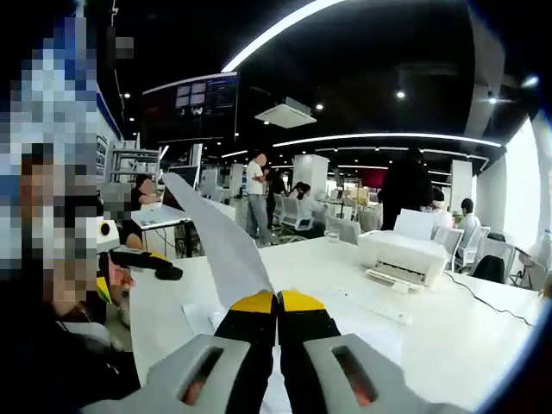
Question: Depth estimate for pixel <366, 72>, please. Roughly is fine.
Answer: 1749 millimeters

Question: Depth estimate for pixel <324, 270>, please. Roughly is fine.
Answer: 698 millimeters

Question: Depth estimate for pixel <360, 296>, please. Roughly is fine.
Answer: 494 millimeters

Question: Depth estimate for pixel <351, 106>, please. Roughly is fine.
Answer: 2829 millimeters

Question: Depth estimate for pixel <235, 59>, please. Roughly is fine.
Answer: 1518 millimeters

